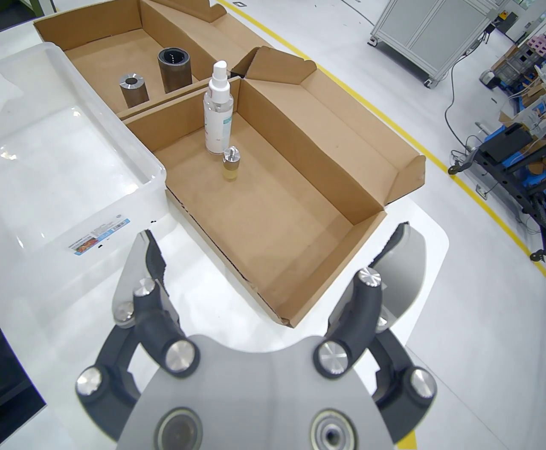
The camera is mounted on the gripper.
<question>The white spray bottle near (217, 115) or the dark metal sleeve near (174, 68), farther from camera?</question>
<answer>the dark metal sleeve</answer>
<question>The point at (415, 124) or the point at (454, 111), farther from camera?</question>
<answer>the point at (454, 111)</answer>
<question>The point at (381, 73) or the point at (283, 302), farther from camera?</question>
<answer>the point at (381, 73)</answer>
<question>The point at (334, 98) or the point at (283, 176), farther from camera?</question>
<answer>the point at (334, 98)</answer>
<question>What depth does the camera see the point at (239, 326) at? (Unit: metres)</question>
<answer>0.262 m</answer>
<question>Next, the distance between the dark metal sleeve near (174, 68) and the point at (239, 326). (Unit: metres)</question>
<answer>0.410 m</answer>
